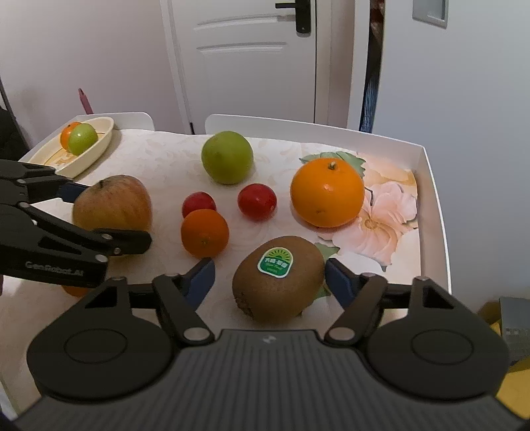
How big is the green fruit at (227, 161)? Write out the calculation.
Actual size ≈ 5.2 cm
Edge pixels: (227, 131), (227, 184)
Apparent size = 184 - 131 = 53 px
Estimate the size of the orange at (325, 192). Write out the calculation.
Actual size ≈ 5.8 cm
Edge pixels: (290, 192), (364, 192)
Apparent size = 364 - 290 = 74 px
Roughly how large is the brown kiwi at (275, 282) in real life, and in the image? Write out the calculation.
Actual size ≈ 5.6 cm
Edge pixels: (243, 311), (316, 247)
Apparent size = √((316 - 243)² + (311 - 247)²) = 97 px
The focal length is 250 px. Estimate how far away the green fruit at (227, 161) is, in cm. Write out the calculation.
Depth = focal length · actual size / apparent size = 250 · 5.2 / 53 = 24.5 cm
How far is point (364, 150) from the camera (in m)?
0.253
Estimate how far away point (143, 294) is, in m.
0.083
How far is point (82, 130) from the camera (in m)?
0.294
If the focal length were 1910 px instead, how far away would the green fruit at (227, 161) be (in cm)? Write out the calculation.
Depth = focal length · actual size / apparent size = 1910 · 5.2 / 53 = 187.4 cm
